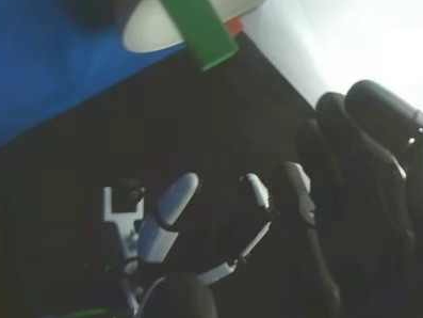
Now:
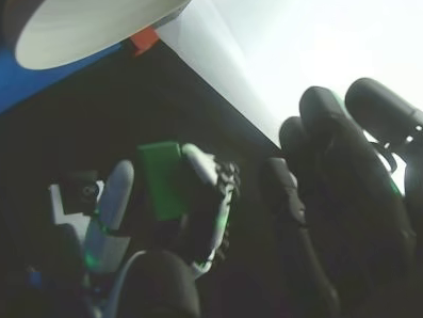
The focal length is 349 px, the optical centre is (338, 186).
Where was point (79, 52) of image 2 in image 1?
[174, 38]
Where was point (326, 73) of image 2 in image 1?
[402, 67]
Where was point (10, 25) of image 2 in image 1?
[121, 6]
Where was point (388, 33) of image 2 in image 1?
out of view
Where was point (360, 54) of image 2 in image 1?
out of view
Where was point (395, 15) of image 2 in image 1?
out of view
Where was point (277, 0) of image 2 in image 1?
out of view
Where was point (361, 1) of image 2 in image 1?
out of view
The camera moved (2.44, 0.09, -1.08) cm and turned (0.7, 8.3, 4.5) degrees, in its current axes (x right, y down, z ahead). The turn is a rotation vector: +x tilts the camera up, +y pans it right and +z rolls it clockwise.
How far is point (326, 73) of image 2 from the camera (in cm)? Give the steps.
Same point in image 1: (402, 67)
Lens distortion: small
With the camera's turn undone = (402, 67) rotated by (-0.7, -8.3, -4.5) degrees = (342, 71)
Parallax in x = 342 - 326 = 16 px
Pixels from centre = 342 - 338 = 4 px
Depth = (focal length * move right - pixels from centre * move ahead) / parallax = (349 * 2.44 - 4 * (-1.08)) / 16 = (851.56 - (-4.32)) / 16 = 855.88 / 16 = 53.5 cm
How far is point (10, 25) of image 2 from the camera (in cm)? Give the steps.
Same point in image 1: (121, 6)
Lens distortion: too large to triangulate
Depth by eye ≈ 18.8 cm
